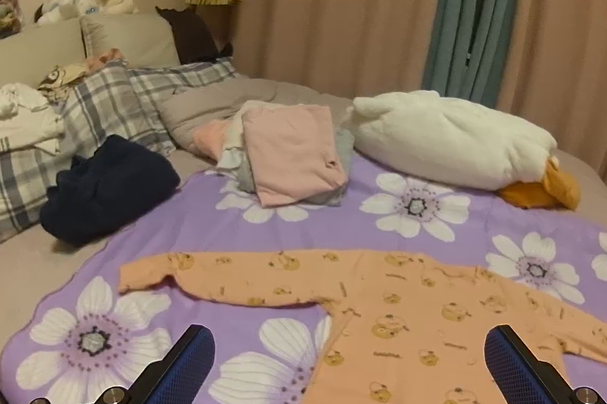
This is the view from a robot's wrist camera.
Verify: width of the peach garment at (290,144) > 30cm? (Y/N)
N

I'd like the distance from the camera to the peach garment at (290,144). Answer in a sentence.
The photo places the peach garment at (290,144) at a depth of 65.8cm.

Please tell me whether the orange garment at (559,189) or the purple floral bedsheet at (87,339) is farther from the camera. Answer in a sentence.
Comparing the purple floral bedsheet at (87,339) and the orange garment at (559,189), the more distant object is the orange garment.

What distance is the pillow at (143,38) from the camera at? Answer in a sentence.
The z-distance from the camera to the pillow at (143,38) is 84.4cm.

